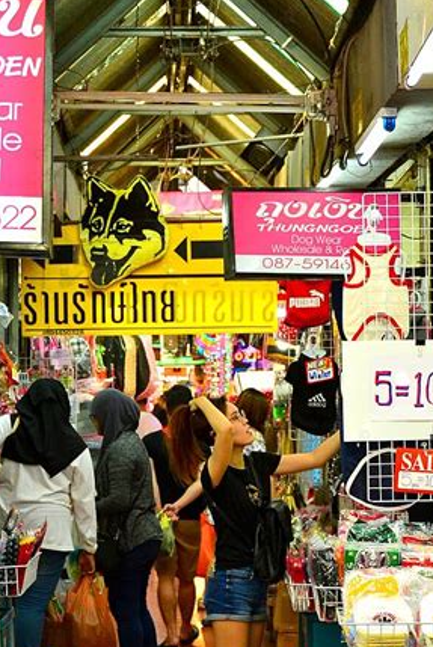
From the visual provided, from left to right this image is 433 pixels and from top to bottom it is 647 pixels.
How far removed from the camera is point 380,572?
4575 mm

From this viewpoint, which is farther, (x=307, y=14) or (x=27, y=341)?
(x=27, y=341)

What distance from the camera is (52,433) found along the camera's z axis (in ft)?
21.6

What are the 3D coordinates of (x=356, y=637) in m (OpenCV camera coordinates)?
(0.46, 1.03, 4.29)

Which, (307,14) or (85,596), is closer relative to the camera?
(85,596)

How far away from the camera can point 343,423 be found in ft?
18.0

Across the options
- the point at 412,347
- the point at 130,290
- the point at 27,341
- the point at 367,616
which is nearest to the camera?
the point at 367,616

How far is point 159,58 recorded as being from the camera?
1362 cm

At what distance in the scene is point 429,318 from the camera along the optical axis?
609 cm

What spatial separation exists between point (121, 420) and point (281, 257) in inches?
70.0

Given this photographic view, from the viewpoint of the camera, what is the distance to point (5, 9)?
180 inches

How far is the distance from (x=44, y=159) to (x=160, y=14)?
27.3 feet

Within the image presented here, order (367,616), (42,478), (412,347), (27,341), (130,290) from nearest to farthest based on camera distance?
(367,616) < (412,347) < (42,478) < (130,290) < (27,341)

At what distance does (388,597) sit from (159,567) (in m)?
5.33

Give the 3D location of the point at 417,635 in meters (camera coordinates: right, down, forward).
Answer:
(0.59, 0.91, 3.81)

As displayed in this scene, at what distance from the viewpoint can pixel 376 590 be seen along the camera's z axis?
4382 mm

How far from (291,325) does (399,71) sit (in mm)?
2722

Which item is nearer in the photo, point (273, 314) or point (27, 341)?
point (273, 314)

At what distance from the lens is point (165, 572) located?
9.52 metres

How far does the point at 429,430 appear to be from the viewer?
547 centimetres

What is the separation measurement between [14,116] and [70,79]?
716 cm

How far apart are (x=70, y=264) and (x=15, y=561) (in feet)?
11.9

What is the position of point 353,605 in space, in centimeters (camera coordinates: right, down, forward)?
(46, 95, 438)
